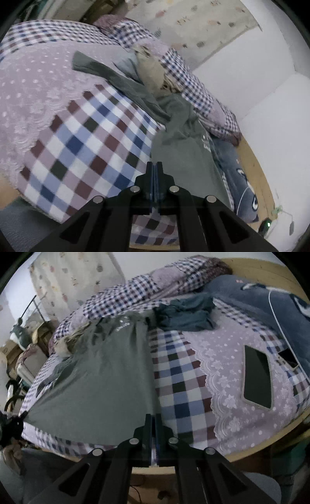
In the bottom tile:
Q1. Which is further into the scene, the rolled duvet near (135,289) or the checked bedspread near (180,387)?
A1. the rolled duvet

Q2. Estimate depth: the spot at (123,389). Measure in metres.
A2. 0.25 m

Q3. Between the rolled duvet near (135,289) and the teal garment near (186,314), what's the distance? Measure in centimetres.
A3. 60 cm

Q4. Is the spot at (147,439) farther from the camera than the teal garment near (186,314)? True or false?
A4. false

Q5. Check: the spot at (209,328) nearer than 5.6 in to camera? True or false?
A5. false

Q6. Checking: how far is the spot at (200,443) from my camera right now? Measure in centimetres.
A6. 17 cm

